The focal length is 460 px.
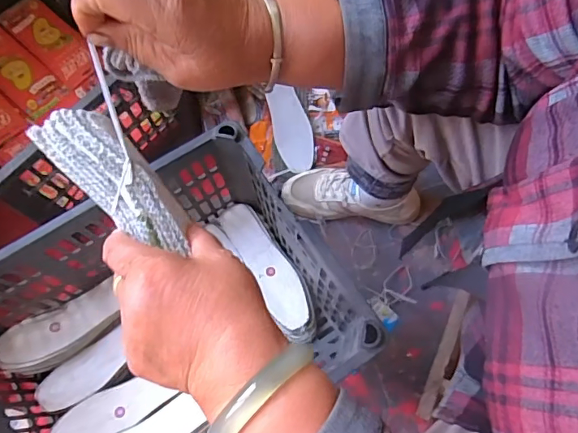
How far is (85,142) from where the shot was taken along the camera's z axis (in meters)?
0.294

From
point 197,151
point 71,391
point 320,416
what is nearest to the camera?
point 320,416

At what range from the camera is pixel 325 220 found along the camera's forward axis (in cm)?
84.0

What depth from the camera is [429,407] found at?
2.287ft

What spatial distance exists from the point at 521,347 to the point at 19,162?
2.026 feet

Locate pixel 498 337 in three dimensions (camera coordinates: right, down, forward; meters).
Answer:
(0.126, 0.073, 0.274)

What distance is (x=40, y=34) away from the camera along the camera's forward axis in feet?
3.037

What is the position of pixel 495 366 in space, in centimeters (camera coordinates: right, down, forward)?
(12.3, 8.9, 27.2)

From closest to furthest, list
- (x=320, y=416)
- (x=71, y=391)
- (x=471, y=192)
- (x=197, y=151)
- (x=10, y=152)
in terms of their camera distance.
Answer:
(x=320, y=416)
(x=471, y=192)
(x=197, y=151)
(x=71, y=391)
(x=10, y=152)

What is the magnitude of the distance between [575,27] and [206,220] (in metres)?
0.623

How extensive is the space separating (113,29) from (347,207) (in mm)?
566

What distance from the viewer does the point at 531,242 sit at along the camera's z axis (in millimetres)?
254

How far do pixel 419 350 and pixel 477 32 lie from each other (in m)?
0.577

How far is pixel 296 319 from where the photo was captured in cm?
73.0

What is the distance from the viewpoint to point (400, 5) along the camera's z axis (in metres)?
0.303

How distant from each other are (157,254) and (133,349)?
0.175 feet

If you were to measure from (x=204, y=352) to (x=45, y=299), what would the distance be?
57.9 centimetres

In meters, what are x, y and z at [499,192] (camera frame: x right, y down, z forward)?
(0.140, -0.016, 0.301)

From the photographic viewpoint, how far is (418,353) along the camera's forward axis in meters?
0.758

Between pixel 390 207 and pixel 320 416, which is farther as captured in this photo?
pixel 390 207

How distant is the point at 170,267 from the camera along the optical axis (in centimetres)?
25.4

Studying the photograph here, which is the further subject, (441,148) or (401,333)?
(401,333)
